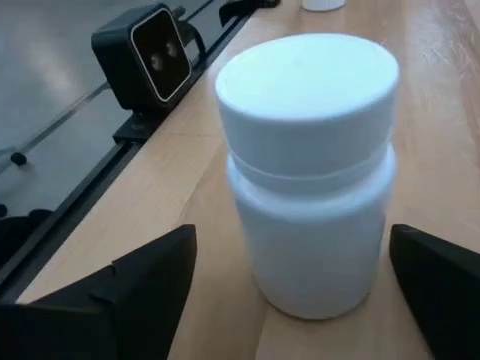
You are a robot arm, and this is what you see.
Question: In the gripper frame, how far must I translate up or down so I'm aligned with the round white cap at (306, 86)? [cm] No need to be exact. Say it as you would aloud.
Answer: Up by five centimetres

